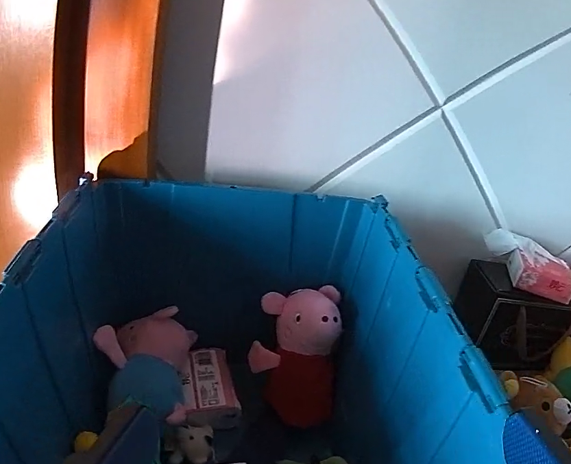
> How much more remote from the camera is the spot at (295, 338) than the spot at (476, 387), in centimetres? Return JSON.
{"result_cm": 26.4}
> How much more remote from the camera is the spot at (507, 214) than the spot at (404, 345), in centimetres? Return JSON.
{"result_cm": 32.2}
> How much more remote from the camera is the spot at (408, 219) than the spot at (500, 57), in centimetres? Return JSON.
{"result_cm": 13.0}
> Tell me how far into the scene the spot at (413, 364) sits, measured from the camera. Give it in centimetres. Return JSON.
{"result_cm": 36.9}
